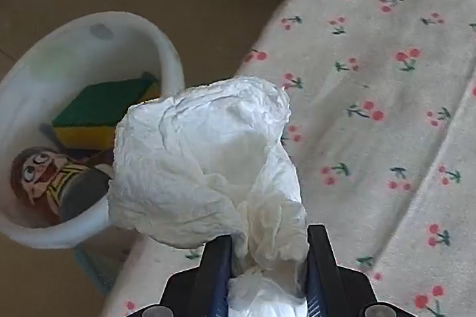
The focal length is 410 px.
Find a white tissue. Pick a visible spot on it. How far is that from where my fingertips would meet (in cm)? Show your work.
Where the fingertips would meet: at (271, 247), depth ≈ 12.9 cm
White tissue: at (204, 169), depth ≈ 11.3 cm
Forward = object depth - fingertip depth = 11.3 - 12.9 = -1.6 cm
Right of the fingertips ≈ -1.9 cm
Down from the fingertips ≈ -2.7 cm
Distance = √(forward² + right² + down²) = √((-1.6)² + (-1.9)² + (-2.7)²) = 3.7 cm
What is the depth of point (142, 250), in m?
0.199
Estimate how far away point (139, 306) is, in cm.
18.6
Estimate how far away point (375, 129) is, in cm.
20.3
